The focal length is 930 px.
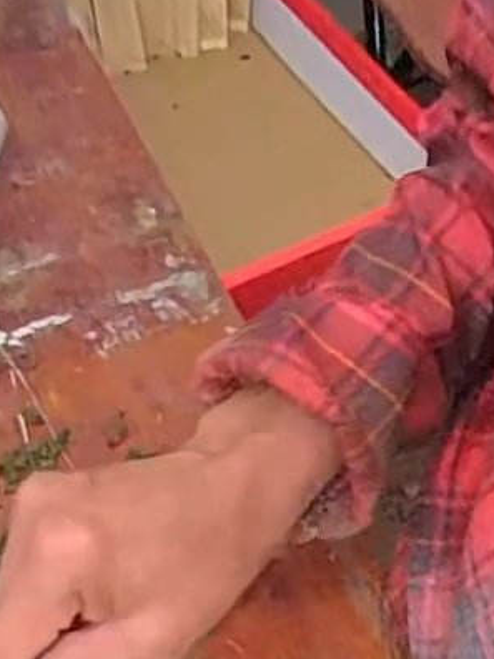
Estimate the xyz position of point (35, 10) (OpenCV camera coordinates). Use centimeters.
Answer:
(-16.6, -24.6, 77.5)

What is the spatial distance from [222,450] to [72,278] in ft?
0.986

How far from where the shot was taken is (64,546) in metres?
0.293

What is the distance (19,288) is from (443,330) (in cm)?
33.0

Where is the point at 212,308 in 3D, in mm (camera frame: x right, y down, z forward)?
(-22, -12, 607)

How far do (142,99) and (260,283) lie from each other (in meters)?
0.447

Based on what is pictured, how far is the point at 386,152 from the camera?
1448 mm

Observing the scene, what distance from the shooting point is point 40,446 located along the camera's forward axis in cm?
54.3

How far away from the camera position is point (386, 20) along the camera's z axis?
121.5cm

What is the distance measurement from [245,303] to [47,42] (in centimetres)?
26.7

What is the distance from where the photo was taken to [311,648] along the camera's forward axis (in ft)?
1.569

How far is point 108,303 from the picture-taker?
608 millimetres

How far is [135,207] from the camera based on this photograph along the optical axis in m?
0.666

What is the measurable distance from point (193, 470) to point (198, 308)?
281 millimetres

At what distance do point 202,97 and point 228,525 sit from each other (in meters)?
0.986

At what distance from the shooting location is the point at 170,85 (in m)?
1.194

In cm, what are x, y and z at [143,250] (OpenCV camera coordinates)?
(-6.9, -5.1, 63.9)

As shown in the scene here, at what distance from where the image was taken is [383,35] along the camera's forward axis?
122.8cm
